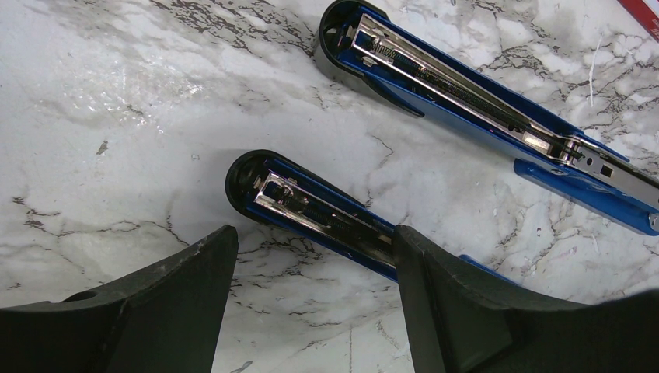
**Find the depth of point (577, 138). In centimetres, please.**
17.4 centimetres

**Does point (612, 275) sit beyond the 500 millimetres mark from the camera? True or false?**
False

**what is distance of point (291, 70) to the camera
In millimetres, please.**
149 millimetres

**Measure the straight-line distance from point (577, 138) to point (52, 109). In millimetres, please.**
238 millimetres

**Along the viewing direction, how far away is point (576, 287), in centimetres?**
23.6 centimetres

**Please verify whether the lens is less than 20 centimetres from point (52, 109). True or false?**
True

